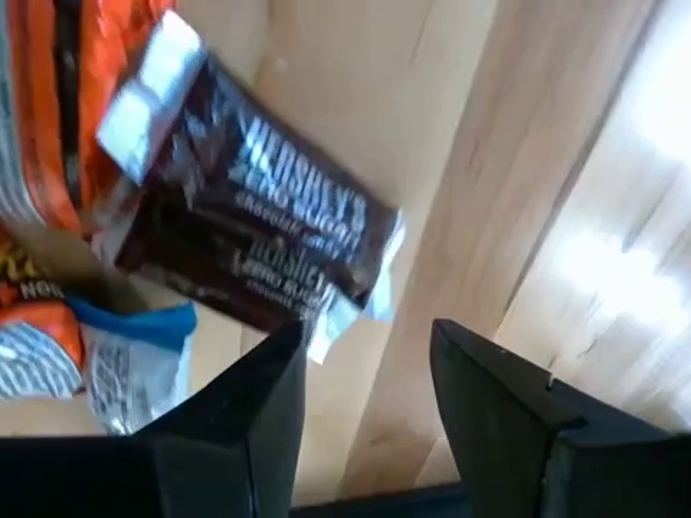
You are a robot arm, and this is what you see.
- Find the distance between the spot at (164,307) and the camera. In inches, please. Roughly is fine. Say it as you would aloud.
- five inches
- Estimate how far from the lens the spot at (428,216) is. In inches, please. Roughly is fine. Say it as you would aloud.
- five inches
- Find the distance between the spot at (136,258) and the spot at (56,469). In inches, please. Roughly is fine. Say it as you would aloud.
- three inches
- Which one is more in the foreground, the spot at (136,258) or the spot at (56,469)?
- the spot at (56,469)
